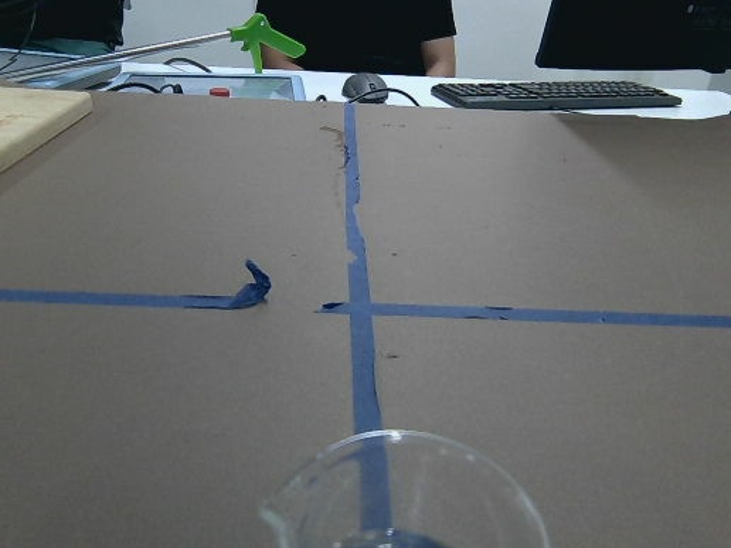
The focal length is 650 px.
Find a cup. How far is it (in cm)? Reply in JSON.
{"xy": [388, 501], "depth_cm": 20.2}
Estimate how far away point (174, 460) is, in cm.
21.4
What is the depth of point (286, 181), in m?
0.455
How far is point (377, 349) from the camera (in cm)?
27.9
